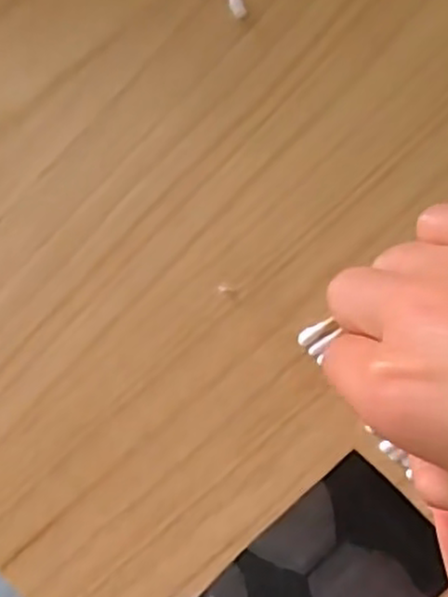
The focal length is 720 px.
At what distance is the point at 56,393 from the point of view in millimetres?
274

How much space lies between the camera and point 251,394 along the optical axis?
0.27m

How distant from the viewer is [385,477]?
258 millimetres

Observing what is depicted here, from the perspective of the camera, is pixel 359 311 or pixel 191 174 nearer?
pixel 359 311

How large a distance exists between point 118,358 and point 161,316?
2.3 centimetres

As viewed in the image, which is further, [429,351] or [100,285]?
[100,285]

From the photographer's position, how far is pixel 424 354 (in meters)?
0.18

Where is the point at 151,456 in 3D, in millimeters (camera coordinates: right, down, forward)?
(-27, 60, 269)

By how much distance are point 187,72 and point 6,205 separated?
0.09 metres

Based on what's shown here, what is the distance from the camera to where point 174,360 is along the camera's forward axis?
27.0 cm

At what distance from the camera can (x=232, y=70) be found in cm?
27.3

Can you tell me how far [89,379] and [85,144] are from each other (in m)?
0.09

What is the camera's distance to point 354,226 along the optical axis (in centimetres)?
26.7

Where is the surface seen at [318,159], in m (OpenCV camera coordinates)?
(0.035, -0.052, 0.269)

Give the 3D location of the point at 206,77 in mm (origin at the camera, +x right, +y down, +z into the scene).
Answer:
(-6, -83, 274)

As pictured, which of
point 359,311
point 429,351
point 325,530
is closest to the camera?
point 429,351

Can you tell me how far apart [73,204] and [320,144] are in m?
0.10

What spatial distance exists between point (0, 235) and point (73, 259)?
0.101ft

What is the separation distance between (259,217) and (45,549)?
15.1 cm

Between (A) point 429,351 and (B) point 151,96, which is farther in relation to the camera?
(B) point 151,96

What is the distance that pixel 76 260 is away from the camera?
0.28 meters

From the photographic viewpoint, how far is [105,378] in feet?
0.89

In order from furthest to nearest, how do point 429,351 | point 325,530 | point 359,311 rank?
point 325,530, point 359,311, point 429,351
